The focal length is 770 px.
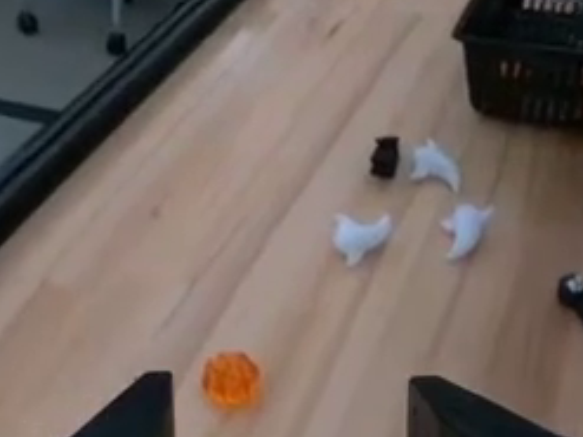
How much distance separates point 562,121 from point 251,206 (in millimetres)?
179

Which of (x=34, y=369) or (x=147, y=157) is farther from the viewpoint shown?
(x=147, y=157)

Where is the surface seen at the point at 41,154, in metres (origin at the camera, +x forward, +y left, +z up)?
(0.419, 0.138, 0.035)

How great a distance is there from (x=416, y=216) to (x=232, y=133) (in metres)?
0.129

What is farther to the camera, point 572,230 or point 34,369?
point 572,230

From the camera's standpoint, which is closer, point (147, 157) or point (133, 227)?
point (133, 227)

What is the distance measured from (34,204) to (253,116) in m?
0.140

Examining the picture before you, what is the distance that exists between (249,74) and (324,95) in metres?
0.059

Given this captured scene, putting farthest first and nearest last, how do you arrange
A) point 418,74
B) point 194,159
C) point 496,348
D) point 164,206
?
point 418,74 → point 194,159 → point 164,206 → point 496,348

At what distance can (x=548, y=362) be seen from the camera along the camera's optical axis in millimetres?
312

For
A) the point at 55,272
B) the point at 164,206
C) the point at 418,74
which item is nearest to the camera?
the point at 55,272

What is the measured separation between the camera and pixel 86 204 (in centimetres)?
41.2

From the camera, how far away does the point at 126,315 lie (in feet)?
1.134

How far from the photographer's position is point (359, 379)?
0.310 meters

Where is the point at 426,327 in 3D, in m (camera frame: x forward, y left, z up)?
(0.330, -0.058, -0.047)

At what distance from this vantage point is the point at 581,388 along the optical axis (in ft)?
0.987

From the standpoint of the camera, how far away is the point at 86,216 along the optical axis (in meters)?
0.404

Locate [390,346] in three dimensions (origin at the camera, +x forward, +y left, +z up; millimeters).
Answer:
(323, -42, -54)

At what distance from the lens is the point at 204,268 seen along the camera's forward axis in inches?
14.44

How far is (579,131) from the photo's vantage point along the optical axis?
43.5 centimetres

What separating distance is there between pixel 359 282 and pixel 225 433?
9.9cm

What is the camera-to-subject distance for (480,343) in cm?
32.2

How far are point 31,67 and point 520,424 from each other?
8.135 feet
